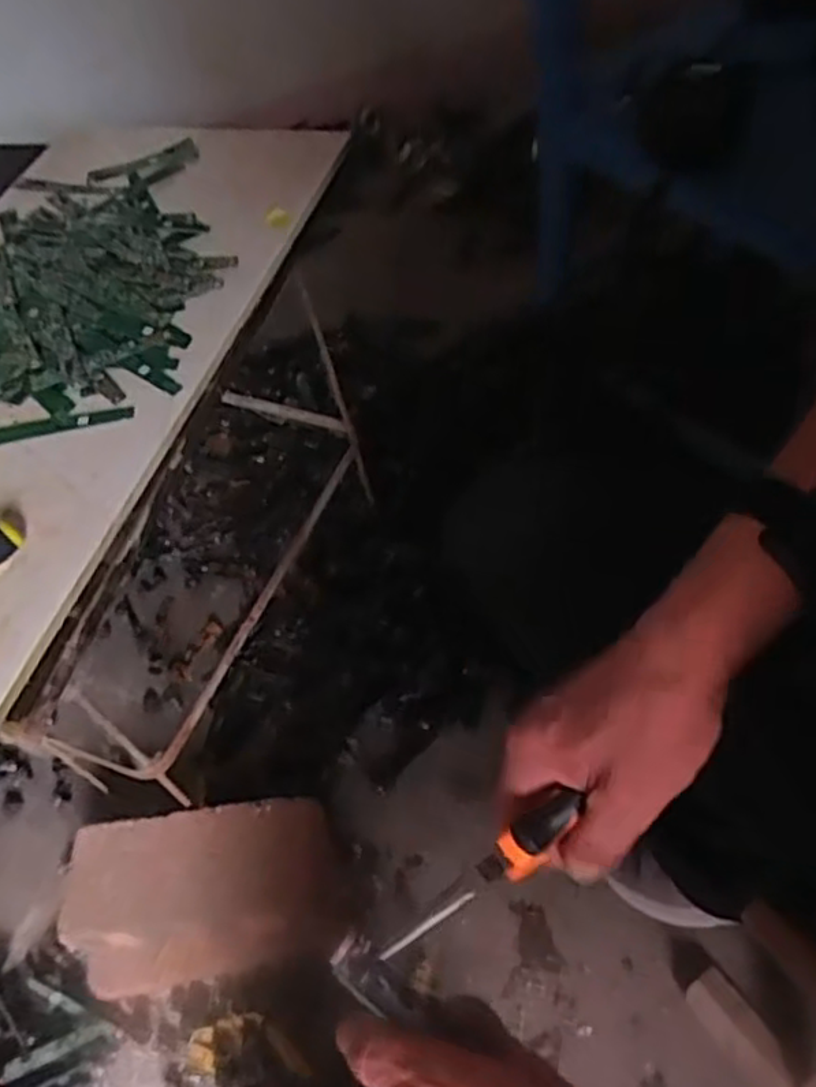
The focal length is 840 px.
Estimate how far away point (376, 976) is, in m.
0.316
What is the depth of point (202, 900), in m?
0.720
